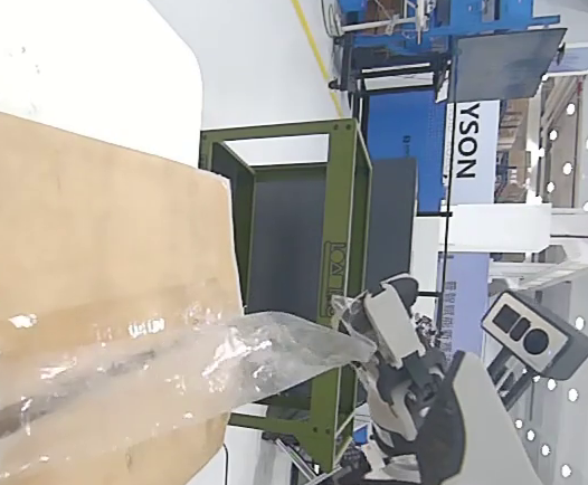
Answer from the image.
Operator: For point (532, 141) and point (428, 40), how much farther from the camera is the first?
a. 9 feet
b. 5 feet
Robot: b
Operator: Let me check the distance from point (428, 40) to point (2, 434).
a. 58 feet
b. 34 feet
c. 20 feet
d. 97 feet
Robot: c
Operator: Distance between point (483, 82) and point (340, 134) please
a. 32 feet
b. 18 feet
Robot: b
